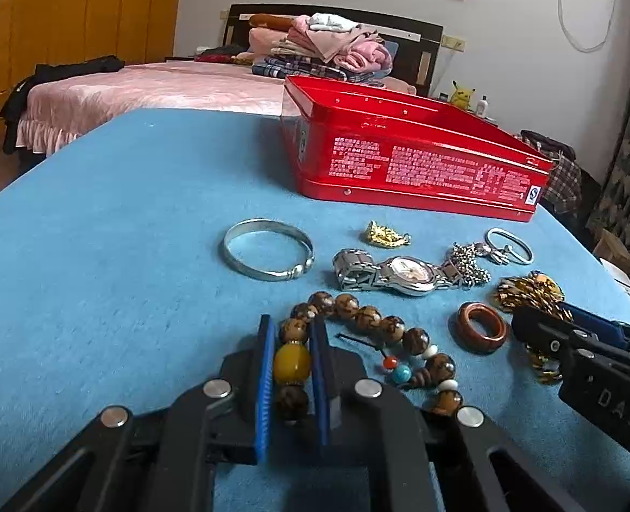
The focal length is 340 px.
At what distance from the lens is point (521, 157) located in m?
0.25

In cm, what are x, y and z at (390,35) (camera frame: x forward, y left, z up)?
(203.9, -59.2, 162.4)

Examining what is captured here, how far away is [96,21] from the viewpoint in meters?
2.03

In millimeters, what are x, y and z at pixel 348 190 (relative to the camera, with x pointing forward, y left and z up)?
(240, -25, 48)

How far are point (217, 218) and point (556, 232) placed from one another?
33.6 cm

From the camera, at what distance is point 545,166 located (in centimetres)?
25.7

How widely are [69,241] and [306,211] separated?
0.496 feet

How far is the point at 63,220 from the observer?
164 mm

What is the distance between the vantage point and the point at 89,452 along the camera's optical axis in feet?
0.15

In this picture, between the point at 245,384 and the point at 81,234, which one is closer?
the point at 245,384

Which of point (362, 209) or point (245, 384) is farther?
point (362, 209)

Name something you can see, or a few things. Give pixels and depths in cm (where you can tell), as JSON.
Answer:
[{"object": "wooden bead bracelet", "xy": [377, 332]}, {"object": "silver bangle", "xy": [268, 251]}, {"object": "blue tablecloth", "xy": [73, 270], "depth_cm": 13.3}, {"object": "watch", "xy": [398, 272], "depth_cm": 17.1}, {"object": "open red tin", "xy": [409, 161], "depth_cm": 23.3}]

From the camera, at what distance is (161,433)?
0.194 feet

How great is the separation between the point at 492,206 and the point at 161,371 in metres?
0.28

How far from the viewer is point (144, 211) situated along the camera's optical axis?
189mm

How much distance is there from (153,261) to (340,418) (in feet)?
0.41

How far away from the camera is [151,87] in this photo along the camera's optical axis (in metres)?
0.83
